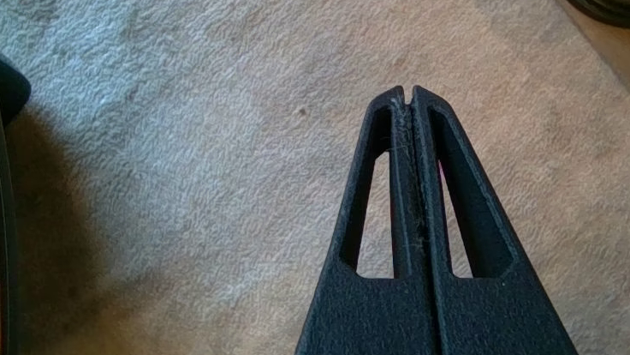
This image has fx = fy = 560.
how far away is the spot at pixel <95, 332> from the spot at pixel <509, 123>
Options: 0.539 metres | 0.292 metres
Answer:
0.539 metres
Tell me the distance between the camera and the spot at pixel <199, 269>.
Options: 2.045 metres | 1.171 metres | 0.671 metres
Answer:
0.671 metres
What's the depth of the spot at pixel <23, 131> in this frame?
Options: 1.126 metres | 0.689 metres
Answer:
0.689 metres
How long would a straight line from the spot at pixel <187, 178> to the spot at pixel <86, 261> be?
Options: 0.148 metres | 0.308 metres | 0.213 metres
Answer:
0.148 metres
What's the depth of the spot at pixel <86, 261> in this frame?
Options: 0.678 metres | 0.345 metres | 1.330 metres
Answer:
0.678 metres
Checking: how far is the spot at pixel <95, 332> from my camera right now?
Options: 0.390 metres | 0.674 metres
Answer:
0.674 metres
